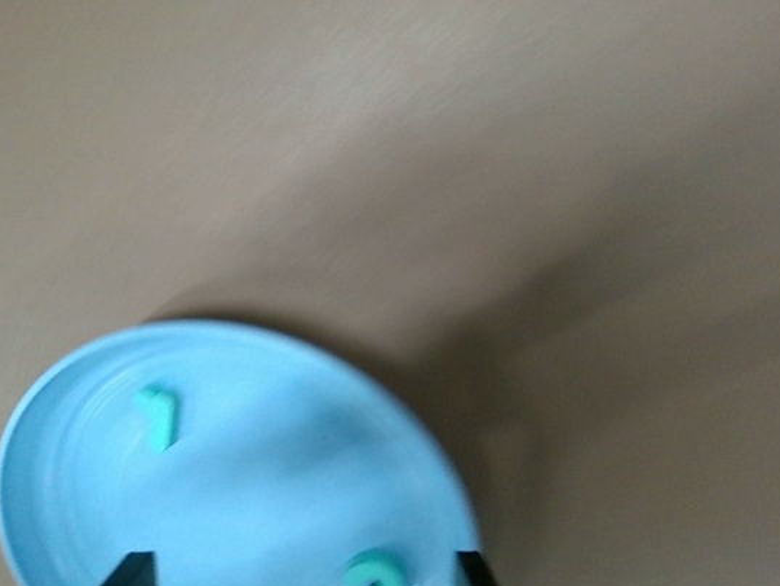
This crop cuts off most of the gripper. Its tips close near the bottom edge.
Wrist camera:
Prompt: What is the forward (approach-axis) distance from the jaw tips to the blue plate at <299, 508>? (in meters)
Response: Roughly 0.07 m ahead of the tips.

